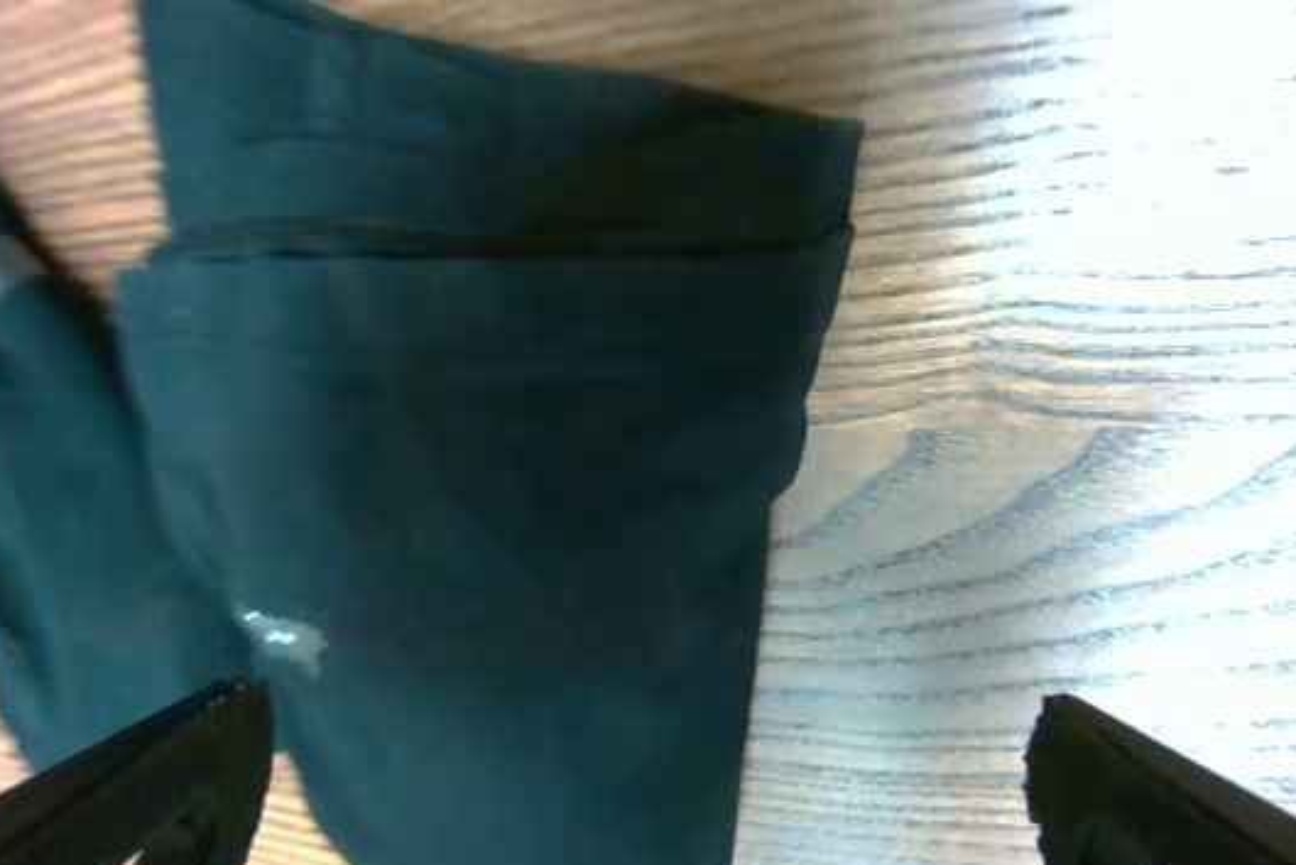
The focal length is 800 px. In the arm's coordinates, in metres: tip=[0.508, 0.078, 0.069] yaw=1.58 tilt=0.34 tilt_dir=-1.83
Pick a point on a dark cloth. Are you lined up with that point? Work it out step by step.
Dark cloth: at (476, 309)
Where the gripper would land: (758, 495)
Error right in the picture ≈ -0.059 m
Error up in the picture ≈ 0.034 m
Picture right, in the arm's axes = (cos(yaw), sin(yaw)) = (cos(1.58), sin(1.58)) = (-0.009, 1.000)
Picture up, in the arm's axes = (-sin(yaw), cos(yaw)) = (-1.000, -0.009)
Move = error right × picture right + error up × picture up = -0.059 × (-0.009, 1.000) + 0.034 × (-1.000, -0.009) = (-0.033, -0.059) m
New position = tip + move = (0.508, 0.078) + (-0.033, -0.059) = (0.475, 0.019) m
Distance to move = √((-0.033)² + (-0.059)²) = 0.068 m
Lined up (within 0.02 m)? 0.068 ≥ 0.02, so no
